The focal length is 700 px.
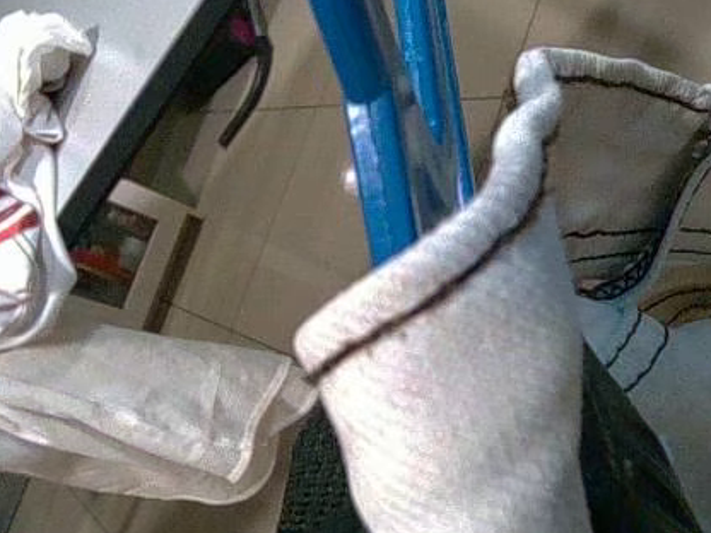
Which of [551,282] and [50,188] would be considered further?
[50,188]

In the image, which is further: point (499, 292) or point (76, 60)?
point (76, 60)

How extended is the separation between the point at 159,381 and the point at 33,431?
0.091 meters

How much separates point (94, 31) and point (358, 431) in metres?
0.569

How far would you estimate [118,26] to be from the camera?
20.23 inches

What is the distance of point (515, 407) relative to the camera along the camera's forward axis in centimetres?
6.2

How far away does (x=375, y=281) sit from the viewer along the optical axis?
0.195ft

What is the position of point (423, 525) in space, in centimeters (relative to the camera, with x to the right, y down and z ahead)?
(0.6, 2.4, 6.4)

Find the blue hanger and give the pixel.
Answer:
[359,101]

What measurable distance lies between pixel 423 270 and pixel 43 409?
0.504 m

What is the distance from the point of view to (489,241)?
6.0 centimetres

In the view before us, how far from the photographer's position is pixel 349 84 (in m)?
0.064

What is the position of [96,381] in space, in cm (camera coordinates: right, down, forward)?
(-18.5, 8.3, 51.1)

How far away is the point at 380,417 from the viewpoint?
6.3 centimetres

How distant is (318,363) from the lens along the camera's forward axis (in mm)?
64

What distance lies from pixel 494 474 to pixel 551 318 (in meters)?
0.015

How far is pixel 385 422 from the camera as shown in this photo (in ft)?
0.206

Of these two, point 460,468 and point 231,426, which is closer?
point 460,468
